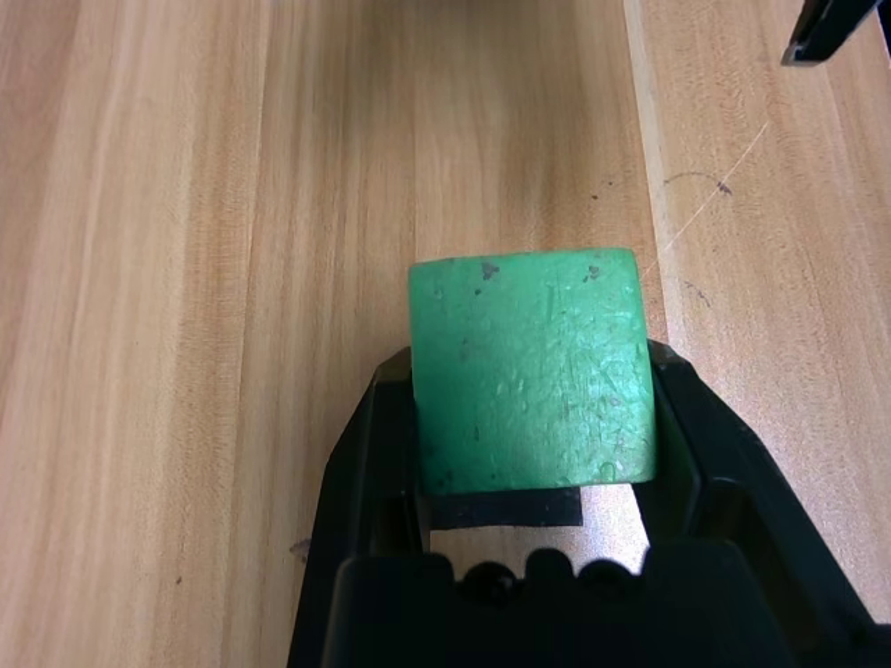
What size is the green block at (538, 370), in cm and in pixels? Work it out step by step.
True size: about 4.3 cm
Edge pixels: (412, 379), (647, 363)
Size in pixels = sqrt((647 - 412)^2 + (379 - 363)^2) = 236 px
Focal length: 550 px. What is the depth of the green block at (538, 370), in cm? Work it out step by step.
Depth = focal length * true size / size in pixels = 550 * 4.3 / 236 = 10.0 cm
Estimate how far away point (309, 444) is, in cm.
17.8
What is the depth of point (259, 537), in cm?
17.0
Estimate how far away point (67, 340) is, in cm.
18.9
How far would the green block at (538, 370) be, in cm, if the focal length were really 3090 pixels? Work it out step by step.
Depth = focal length * true size / size in pixels = 3090 * 4.3 / 236 = 56.3 cm
